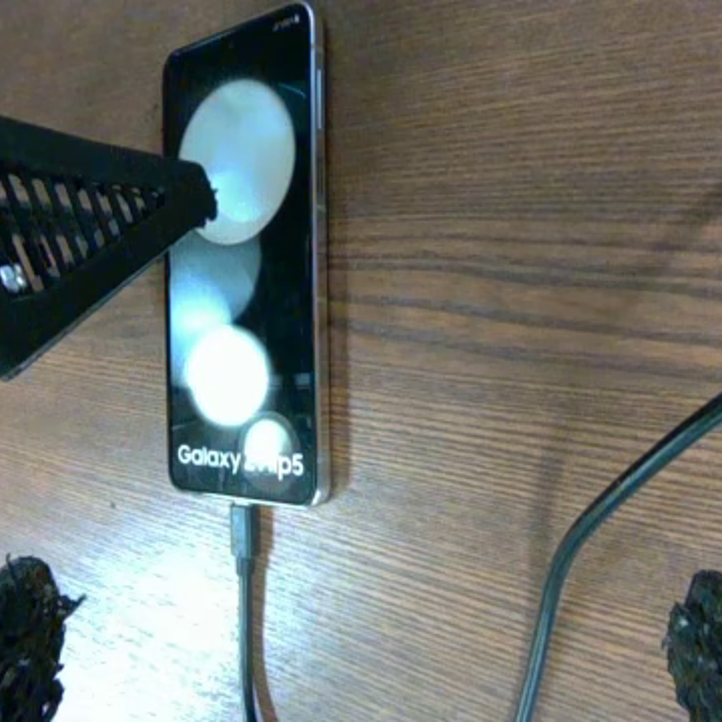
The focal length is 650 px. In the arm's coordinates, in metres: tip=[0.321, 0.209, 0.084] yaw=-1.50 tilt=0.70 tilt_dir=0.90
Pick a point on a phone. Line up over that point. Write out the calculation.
Phone: pixel (249, 454)
Going straight down, the gripper lands at: (558, 496)
Gap right in the picture ~ -0.103 m
Gap up in the picture ~ 0.004 m
Picture right, in the arm's axes = (cos(yaw), sin(yaw)) = (cos(-1.50), sin(-1.50)) = (0.071, -0.997)
Picture up, in the arm's axes = (-sin(yaw), cos(yaw)) = (0.997, 0.071)
Move = gap right * picture right + gap up * picture up = -0.103 * (0.071, -0.997) + 0.004 * (0.997, 0.071) = (-0.003, 0.103) m
Goal = tip + move = (0.321, 0.209) + (-0.003, 0.103) = (0.318, 0.312) m
Length of the move = sqrt((-0.003)**2 + 0.103**2) = 0.103 m
Lined up before moving (within 0.02 m)? 0.103 >= 0.02, so no
